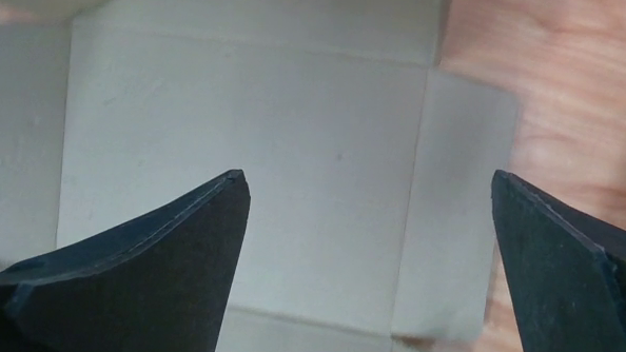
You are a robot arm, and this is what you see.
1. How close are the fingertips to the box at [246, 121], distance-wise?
About 17.4 centimetres
